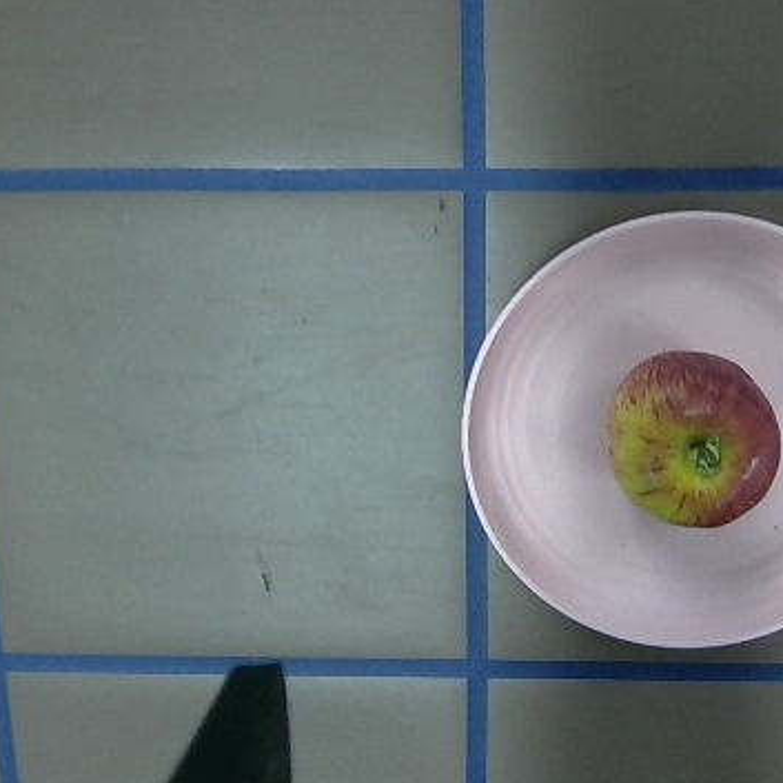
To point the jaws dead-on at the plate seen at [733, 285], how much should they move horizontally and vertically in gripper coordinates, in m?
0.084 m right, 0.040 m up

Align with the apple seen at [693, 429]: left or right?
Right

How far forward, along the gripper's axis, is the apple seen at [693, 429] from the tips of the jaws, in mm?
~240 mm

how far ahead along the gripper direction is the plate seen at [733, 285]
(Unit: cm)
~30.0 cm

